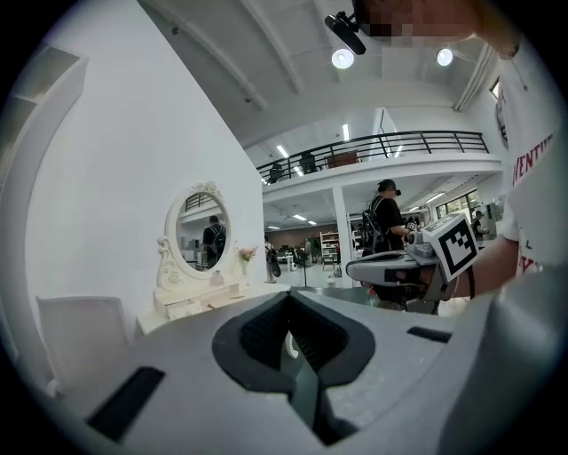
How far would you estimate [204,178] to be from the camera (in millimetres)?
954

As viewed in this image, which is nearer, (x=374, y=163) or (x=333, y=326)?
(x=333, y=326)

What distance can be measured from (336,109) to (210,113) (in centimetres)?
440.0

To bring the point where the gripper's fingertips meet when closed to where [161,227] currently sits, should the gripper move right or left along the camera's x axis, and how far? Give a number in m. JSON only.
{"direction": "left", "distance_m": 0.761}

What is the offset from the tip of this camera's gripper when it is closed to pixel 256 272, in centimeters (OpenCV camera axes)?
(-30.2, 43.5, 127.1)

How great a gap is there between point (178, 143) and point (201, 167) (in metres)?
0.260

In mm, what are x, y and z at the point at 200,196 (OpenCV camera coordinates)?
(-658, -234, 937)

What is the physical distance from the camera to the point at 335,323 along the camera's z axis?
6.0 cm

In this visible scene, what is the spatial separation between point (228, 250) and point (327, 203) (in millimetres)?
4045

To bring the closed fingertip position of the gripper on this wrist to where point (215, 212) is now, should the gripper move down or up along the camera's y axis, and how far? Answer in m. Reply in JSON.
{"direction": "up", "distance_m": 0.173}

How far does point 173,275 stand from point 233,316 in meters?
0.887

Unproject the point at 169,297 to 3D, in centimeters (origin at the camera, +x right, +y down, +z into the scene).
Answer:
(-59.2, 36.5, 52.2)

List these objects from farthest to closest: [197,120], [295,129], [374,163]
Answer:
[295,129] → [374,163] → [197,120]

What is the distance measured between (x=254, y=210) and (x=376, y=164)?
299.4 cm

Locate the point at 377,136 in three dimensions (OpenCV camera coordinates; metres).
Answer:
(2.510, -2.439, 2.785)

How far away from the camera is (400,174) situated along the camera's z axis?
7.825 feet

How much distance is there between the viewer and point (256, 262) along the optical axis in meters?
1.399

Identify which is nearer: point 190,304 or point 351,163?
point 190,304

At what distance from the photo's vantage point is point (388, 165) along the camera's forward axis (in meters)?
2.489

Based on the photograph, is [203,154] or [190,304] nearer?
[190,304]

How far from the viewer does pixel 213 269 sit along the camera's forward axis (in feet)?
3.040

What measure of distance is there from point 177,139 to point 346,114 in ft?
17.083

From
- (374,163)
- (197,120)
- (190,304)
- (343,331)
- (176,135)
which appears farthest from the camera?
(374,163)

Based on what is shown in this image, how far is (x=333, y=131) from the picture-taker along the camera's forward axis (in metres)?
4.383

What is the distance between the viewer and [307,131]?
175.04 inches

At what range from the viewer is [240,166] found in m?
1.406

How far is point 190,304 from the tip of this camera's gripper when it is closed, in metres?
0.728
